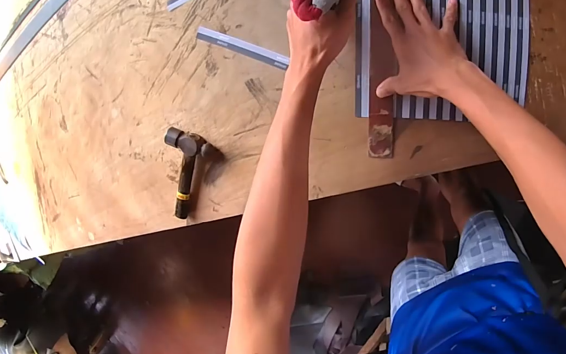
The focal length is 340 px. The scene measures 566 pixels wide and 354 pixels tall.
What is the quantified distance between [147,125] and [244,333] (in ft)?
1.419

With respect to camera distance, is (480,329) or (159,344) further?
(159,344)

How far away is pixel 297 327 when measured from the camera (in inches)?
59.54

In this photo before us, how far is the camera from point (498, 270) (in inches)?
18.33

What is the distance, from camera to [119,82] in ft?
1.844

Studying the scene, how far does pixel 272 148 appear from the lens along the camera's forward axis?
34.3cm

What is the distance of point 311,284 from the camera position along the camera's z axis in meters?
1.475

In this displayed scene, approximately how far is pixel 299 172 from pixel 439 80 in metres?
0.181

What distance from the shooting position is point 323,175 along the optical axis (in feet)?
1.677

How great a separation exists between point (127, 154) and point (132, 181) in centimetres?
5.5

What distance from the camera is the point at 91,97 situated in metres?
0.586

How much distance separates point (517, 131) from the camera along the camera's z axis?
0.757ft

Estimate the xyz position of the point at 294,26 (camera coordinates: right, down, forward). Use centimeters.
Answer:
(0.7, -16.5, 34.6)

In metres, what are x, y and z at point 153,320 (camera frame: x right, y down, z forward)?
(-0.932, 0.949, 2.040)

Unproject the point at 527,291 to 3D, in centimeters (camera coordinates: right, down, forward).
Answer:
(37.0, 18.2, 39.9)

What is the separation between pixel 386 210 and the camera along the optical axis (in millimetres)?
1269

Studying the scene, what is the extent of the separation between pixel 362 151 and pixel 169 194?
14.35 inches

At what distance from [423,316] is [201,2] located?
0.618 m

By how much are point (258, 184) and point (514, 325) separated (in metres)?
0.350
